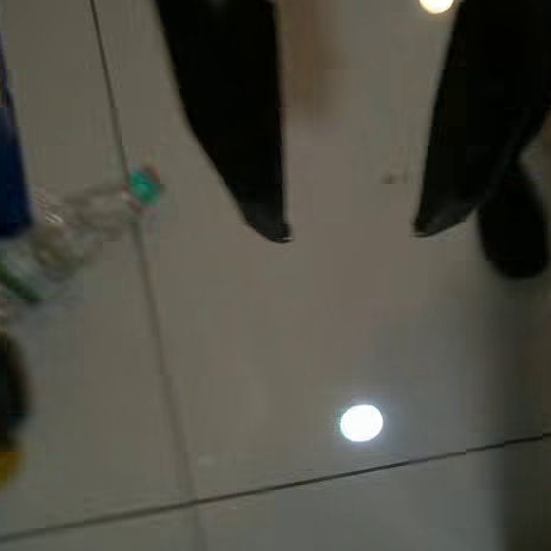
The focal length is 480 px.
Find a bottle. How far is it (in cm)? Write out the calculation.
Position in the image: (24, 273)
Opposite edges: (38, 217), (83, 265)
Apparent span = √((83 − 38)² + (265 − 217)²) = 66 px
Actual span ≈ 5.4 cm
Depth = focal length × actual span / apparent span = 480 × 5.4 / 66 = 39.3 cm
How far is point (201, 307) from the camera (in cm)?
43.5
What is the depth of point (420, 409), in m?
0.434
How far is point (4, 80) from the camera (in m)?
0.446
